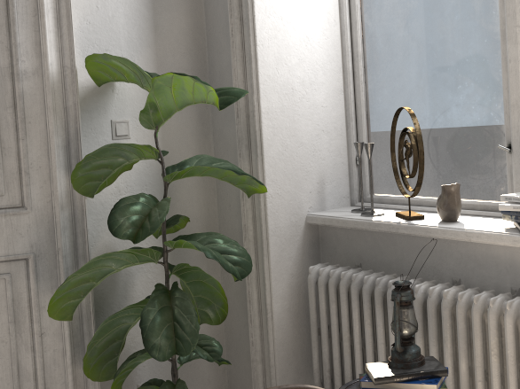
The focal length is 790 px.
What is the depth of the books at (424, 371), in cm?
234.8
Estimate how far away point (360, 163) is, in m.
3.22
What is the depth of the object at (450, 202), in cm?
286.4
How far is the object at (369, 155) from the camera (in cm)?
313.9
